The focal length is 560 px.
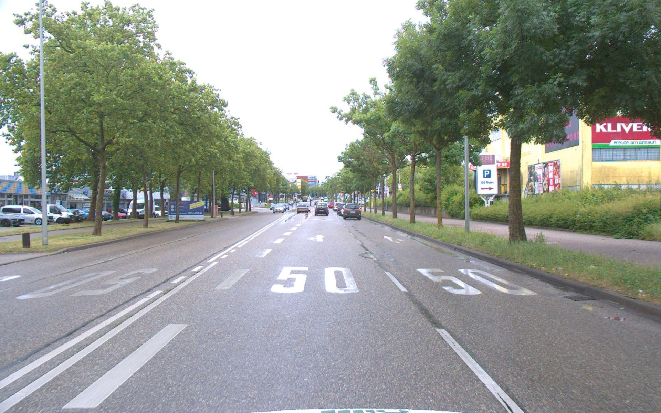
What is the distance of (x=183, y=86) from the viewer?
30.6m

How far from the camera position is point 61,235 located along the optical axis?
2920cm

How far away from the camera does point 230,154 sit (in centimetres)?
5157

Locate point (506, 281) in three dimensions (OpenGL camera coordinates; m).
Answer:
(3.53, -1.53, -11.47)

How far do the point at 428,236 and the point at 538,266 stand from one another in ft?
42.2

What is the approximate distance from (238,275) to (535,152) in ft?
167

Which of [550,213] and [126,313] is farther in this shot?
[550,213]

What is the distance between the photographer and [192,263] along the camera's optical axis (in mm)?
14484

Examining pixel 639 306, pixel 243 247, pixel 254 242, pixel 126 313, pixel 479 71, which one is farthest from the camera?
pixel 254 242

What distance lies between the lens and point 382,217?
49.6m

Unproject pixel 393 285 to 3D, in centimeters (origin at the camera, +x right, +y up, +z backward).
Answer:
(109, -149, -1051)

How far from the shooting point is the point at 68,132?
30.9 meters

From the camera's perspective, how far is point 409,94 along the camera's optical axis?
1597 cm

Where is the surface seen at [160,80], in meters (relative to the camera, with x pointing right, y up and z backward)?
(-9.09, 6.06, -28.78)

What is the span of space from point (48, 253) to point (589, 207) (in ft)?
71.8

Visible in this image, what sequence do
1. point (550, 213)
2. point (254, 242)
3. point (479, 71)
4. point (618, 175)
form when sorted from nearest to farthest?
point (479, 71)
point (254, 242)
point (550, 213)
point (618, 175)

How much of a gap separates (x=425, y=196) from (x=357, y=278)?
4952 cm

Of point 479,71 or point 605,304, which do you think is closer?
point 605,304

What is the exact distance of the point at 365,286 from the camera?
10412 mm

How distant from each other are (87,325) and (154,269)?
645 cm

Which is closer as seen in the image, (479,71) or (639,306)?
(639,306)

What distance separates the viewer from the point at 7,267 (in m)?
16.0

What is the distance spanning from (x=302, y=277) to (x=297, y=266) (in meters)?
1.88
